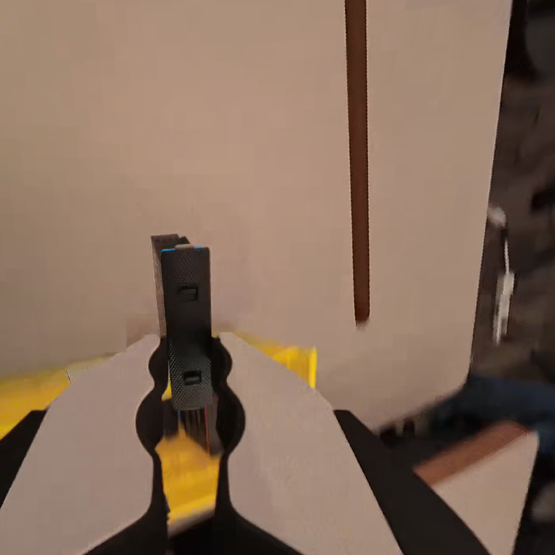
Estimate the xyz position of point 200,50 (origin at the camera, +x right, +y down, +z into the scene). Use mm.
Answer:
(-59, -148, 325)

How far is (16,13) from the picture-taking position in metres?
0.259

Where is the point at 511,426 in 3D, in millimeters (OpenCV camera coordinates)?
(266, 186, 535)

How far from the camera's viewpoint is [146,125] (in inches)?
12.26

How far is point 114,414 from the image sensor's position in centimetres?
8.3

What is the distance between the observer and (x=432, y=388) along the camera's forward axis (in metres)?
0.563

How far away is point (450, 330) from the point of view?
551 millimetres

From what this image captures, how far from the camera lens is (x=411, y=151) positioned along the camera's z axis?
452 millimetres

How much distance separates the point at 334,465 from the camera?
0.258 feet

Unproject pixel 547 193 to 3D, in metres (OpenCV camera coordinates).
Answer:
(0.870, -0.231, 1.747)

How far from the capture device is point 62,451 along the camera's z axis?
71mm

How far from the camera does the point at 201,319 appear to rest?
133 millimetres
